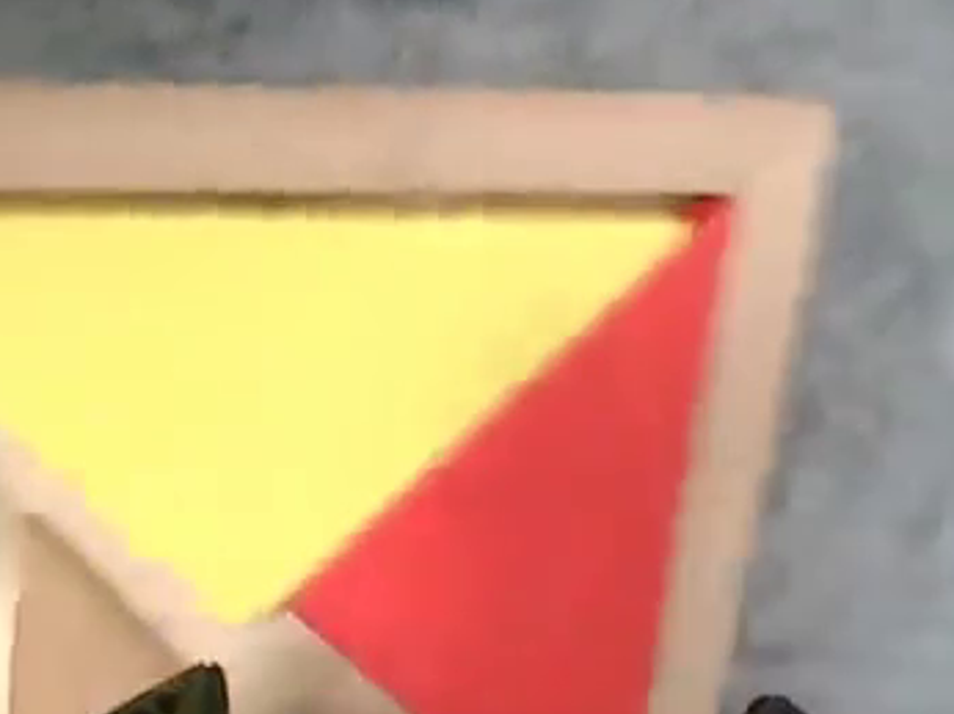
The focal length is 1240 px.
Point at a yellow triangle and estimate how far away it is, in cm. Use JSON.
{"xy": [235, 376], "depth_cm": 13.9}
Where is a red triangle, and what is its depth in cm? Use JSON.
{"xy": [500, 596], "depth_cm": 15.6}
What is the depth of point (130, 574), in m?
0.154
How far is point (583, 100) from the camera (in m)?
0.135
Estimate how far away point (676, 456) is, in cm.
15.3
